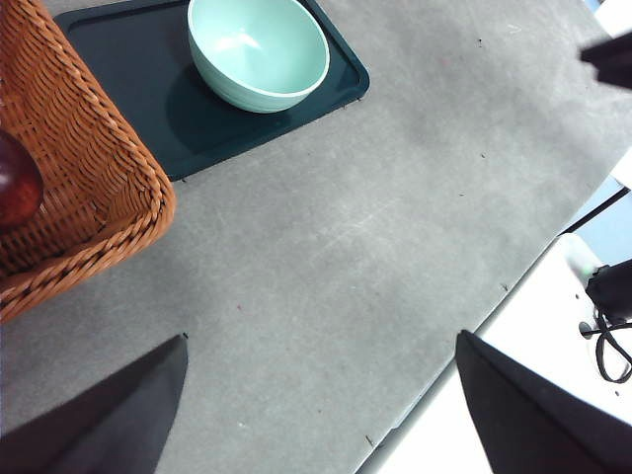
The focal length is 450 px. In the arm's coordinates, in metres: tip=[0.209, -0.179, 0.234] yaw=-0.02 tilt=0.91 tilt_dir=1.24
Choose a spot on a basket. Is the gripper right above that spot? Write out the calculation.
Basket: pixel (109, 204)
Where the gripper would land: (206, 425)
Gap right in the picture ~ -0.086 m
Gap up in the picture ~ 0.132 m
Picture right, in the arm's axes = (cos(yaw), sin(yaw)) = (cos(-0.02), sin(-0.02)) = (1.000, -0.020)
Picture up, in the arm's axes = (-sin(yaw), cos(yaw)) = (0.020, 1.000)
Move = gap right * picture right + gap up * picture up = -0.086 * (1.000, -0.020) + 0.132 * (0.020, 1.000) = (-0.083, 0.134) m
New position = tip + move = (0.209, -0.179) + (-0.083, 0.134) = (0.126, -0.045) m
Distance to move = sqrt((-0.083)**2 + 0.134**2) = 0.158 m
Lined up (within 0.02 m)? 0.158 >= 0.02, so no
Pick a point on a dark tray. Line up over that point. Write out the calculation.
Dark tray: pixel (132, 43)
Where the gripper would land: (206, 425)
Gap right in the picture ~ -0.100 m
Gap up in the picture ~ 0.293 m
Picture right, in the arm's axes = (cos(yaw), sin(yaw)) = (cos(-0.02), sin(-0.02)) = (1.000, -0.020)
Picture up, in the arm's axes = (-sin(yaw), cos(yaw)) = (0.020, 1.000)
Move = gap right * picture right + gap up * picture up = -0.100 * (1.000, -0.020) + 0.293 * (0.020, 1.000) = (-0.094, 0.295) m
New position = tip + move = (0.209, -0.179) + (-0.094, 0.295) = (0.115, 0.116) m
Distance to move = sqrt((-0.094)**2 + 0.295**2) = 0.310 m
Lined up to begin with (within 0.02 m)? 0.310 >= 0.02, so no
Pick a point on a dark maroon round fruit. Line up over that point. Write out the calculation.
Dark maroon round fruit: pixel (21, 178)
Where the gripper would land: (206, 425)
Gap right in the picture ~ -0.126 m
Gap up in the picture ~ 0.116 m
Picture right, in the arm's axes = (cos(yaw), sin(yaw)) = (cos(-0.02), sin(-0.02)) = (1.000, -0.020)
Picture up, in the arm's axes = (-sin(yaw), cos(yaw)) = (0.020, 1.000)
Move = gap right * picture right + gap up * picture up = -0.126 * (1.000, -0.020) + 0.116 * (0.020, 1.000) = (-0.124, 0.119) m
New position = tip + move = (0.209, -0.179) + (-0.124, 0.119) = (0.085, -0.060) m
Distance to move = sqrt((-0.124)**2 + 0.119**2) = 0.172 m
Lined up to begin with (within 0.02 m)? 0.172 >= 0.02, so no
